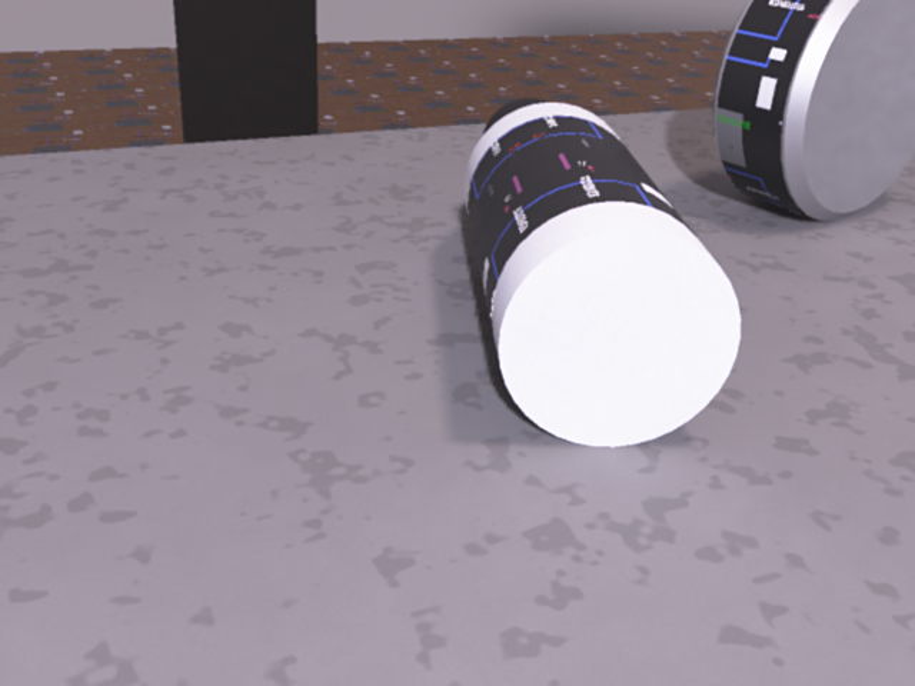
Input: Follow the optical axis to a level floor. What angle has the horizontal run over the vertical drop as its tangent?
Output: 64 degrees
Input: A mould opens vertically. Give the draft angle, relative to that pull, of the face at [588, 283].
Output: 0 degrees
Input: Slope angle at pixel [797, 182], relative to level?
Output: 64 degrees
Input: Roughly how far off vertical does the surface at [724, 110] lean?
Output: 8 degrees
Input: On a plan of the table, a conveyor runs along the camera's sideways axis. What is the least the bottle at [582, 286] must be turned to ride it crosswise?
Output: 5 degrees
